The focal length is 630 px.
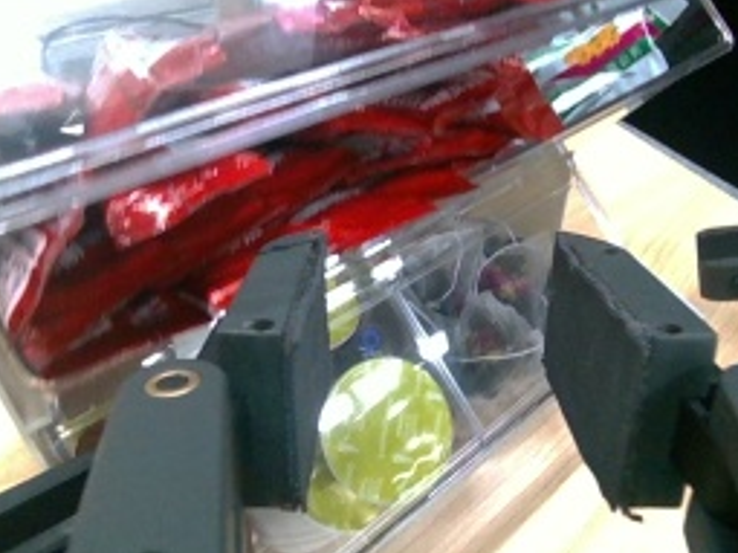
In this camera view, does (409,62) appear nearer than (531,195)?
Yes

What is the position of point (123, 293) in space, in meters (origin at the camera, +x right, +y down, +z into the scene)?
(-0.039, 0.003, 0.102)

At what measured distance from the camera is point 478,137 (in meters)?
0.154

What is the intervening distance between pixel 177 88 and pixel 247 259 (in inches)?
1.12

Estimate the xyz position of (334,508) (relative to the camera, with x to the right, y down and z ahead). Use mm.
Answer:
(-12, 81, 218)

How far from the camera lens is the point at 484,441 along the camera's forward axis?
24.7cm

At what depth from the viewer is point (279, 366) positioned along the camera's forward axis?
0.252 feet

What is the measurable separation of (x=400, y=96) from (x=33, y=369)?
0.084 meters

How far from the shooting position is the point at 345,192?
13.0cm

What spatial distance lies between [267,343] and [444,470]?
178mm

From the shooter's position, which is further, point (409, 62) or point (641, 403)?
point (409, 62)

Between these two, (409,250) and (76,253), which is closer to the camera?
(76,253)

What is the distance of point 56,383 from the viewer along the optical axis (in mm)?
102

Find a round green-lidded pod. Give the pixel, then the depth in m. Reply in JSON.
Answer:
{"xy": [383, 435], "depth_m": 0.230}

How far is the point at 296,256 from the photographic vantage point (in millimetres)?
98

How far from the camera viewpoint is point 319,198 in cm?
12.5

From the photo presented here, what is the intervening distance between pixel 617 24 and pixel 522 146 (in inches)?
3.96

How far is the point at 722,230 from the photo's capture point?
38.5 centimetres
